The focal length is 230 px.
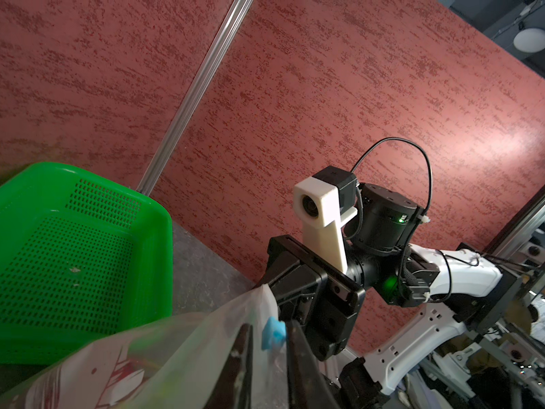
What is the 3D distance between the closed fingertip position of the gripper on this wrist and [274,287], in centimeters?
9.1

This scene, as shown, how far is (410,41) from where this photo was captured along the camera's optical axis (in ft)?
2.144

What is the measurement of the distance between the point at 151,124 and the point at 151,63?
177 millimetres

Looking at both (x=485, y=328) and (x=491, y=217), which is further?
(x=491, y=217)

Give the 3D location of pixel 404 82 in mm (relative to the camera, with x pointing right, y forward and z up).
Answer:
(385, 671, 332)

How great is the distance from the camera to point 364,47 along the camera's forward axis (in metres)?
0.672

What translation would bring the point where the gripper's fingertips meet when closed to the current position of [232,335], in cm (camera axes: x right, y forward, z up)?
(-2.1, 2.8, -1.6)

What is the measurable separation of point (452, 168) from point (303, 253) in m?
0.702

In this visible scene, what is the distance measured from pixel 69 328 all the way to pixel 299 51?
2.636 feet

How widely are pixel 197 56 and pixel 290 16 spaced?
301 mm

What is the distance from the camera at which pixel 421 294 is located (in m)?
0.278

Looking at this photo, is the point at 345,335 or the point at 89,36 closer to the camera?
the point at 345,335

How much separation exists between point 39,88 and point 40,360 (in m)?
0.381

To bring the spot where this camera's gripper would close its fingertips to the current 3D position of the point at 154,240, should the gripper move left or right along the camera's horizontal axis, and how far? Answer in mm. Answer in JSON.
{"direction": "left", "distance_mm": 272}

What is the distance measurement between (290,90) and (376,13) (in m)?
0.305

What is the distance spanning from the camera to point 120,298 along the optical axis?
1.395 ft

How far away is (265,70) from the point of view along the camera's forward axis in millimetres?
717

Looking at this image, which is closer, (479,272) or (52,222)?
(479,272)

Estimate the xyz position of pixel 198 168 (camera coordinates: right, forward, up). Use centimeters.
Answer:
(-25.9, 79.4, 11.6)

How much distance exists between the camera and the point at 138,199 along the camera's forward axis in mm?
560

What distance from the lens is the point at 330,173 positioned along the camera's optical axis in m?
0.186

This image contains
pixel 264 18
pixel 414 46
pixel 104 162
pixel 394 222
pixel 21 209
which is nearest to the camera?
pixel 394 222

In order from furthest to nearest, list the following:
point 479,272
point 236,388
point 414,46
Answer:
point 414,46 > point 479,272 > point 236,388

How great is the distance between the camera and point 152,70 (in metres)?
0.552

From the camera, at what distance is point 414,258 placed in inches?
12.75

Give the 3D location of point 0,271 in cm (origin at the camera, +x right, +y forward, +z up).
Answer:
(-41.1, 34.2, -9.5)

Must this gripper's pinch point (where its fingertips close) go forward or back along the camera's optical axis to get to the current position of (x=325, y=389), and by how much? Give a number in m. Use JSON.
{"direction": "back", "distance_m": 0.033}
